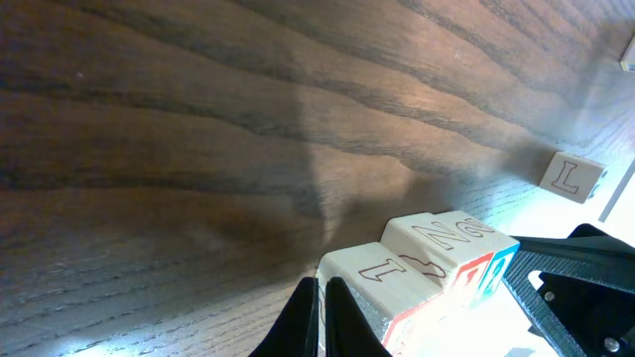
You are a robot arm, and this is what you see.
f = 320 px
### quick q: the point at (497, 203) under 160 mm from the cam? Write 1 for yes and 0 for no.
0

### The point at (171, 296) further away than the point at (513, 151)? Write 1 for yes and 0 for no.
0

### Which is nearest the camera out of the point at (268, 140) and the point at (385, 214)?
point at (268, 140)

